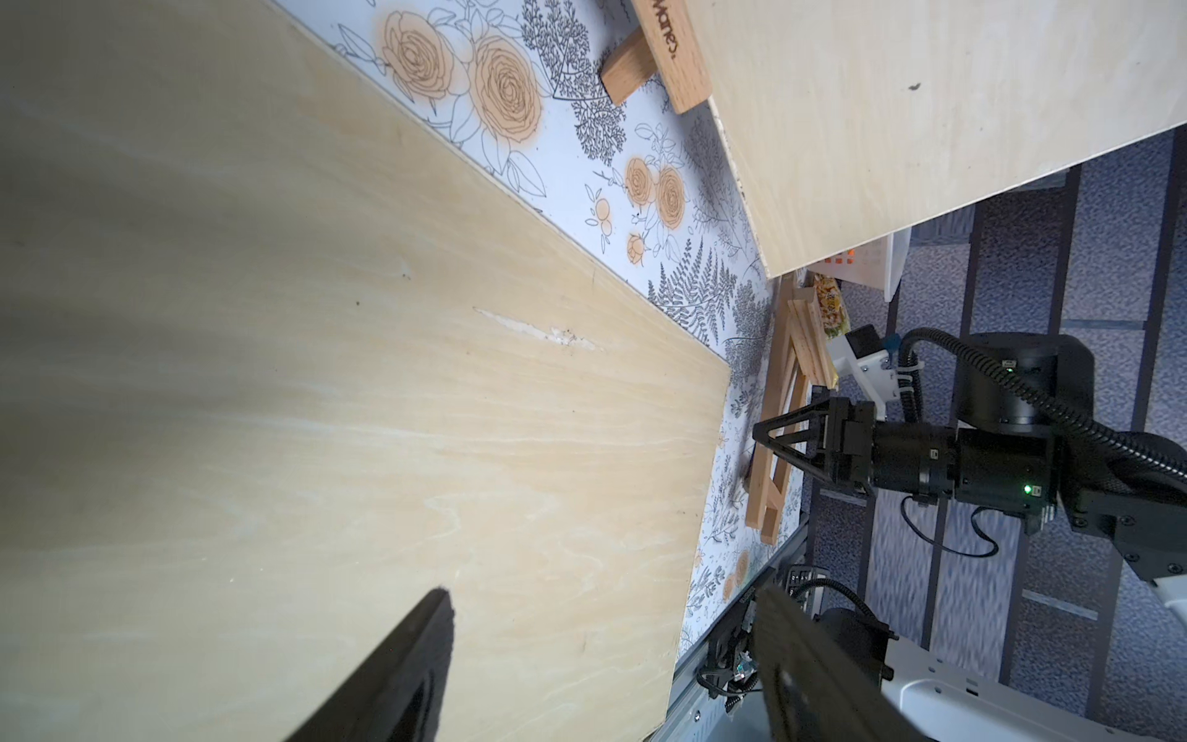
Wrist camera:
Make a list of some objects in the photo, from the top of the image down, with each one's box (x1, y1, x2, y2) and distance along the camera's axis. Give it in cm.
light wooden board: [0, 0, 728, 742], 12.6 cm
light wooden board: [688, 0, 1187, 275], 23.8 cm
wooden easel: [601, 0, 712, 113], 19.5 cm
white plastic basket: [807, 228, 911, 302], 49.2 cm
wooden easel: [746, 274, 837, 545], 54.2 cm

